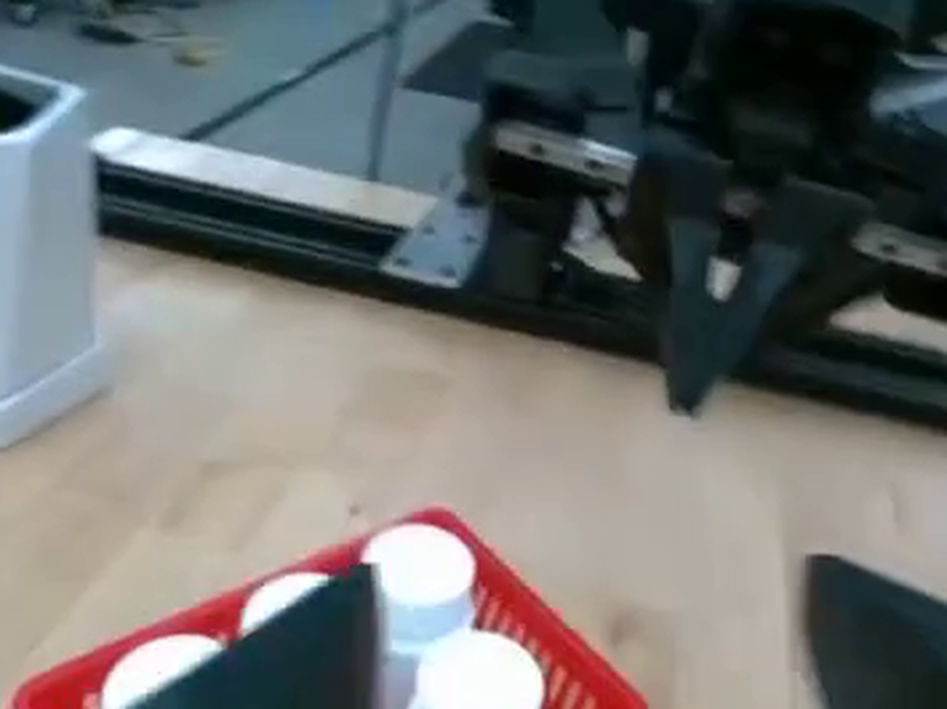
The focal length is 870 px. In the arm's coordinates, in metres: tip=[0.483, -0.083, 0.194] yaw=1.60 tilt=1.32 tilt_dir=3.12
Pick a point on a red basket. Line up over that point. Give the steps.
Red basket: pixel (596, 707)
Going straight down, the gripper lands: below the picture
Gap right in the picture ~ 0.045 m
Gap up in the picture ~ 0.098 m
Picture right, in the arm's axes = (cos(yaw), sin(yaw)) = (cos(1.60), sin(1.60)) = (-0.029, 1.000)
Picture up, in the arm's axes = (-sin(yaw), cos(yaw)) = (-1.000, -0.029)
Move = gap right * picture right + gap up * picture up = 0.045 * (-0.029, 1.000) + 0.098 * (-1.000, -0.029) = (-0.099, 0.042) m
Goal = tip + move = (0.483, -0.083) + (-0.099, 0.042) = (0.384, -0.041) m
Length of the move = sqrt((-0.099)**2 + 0.042**2) = 0.108 m
Lined up before moving (within 0.02 m)? 0.108 >= 0.02, so no
